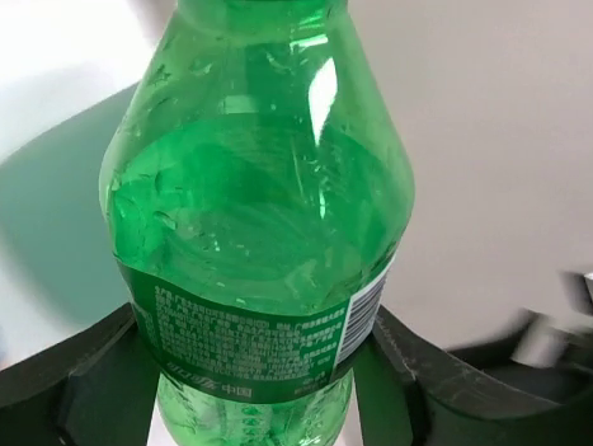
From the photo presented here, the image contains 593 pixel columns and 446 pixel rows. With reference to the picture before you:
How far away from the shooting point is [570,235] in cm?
65.3

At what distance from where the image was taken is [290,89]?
73 millimetres

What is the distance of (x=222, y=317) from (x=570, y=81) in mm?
615

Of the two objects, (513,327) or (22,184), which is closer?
(22,184)

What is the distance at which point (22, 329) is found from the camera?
414mm

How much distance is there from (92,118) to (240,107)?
0.490 meters

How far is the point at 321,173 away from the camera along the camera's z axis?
0.255 feet

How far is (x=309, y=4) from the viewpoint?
0.069 meters

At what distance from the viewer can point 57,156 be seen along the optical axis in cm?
46.1

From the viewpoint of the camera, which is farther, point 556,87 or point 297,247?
point 556,87

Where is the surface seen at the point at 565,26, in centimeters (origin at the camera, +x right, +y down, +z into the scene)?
(29.1, -21.3, 55.8)

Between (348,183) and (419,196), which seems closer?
(348,183)

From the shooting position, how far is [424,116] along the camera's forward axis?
65.5cm

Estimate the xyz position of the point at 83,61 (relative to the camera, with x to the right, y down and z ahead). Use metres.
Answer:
(-0.227, -0.172, 0.527)

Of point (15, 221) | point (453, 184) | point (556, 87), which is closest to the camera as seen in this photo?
point (15, 221)

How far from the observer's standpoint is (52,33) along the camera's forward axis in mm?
496

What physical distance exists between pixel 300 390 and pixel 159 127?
0.058 m

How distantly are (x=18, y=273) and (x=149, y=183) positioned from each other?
1.337 ft

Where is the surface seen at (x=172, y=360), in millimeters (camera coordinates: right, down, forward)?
(-25, 28, 98)

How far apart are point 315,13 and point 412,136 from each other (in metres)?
0.626

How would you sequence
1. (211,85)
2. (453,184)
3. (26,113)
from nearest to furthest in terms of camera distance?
(211,85), (26,113), (453,184)

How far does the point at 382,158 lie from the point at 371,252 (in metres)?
0.016

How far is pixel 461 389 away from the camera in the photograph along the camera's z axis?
7.7cm
